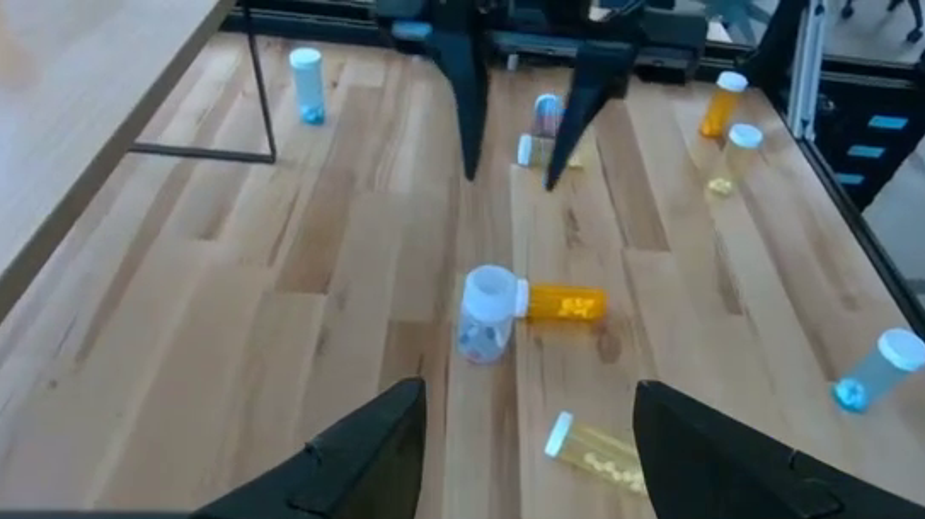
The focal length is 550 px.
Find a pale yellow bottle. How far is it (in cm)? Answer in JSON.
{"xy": [723, 179], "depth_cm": 52.3}
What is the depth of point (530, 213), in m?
0.469
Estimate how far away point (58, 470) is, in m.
0.291
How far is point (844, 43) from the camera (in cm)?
281.8
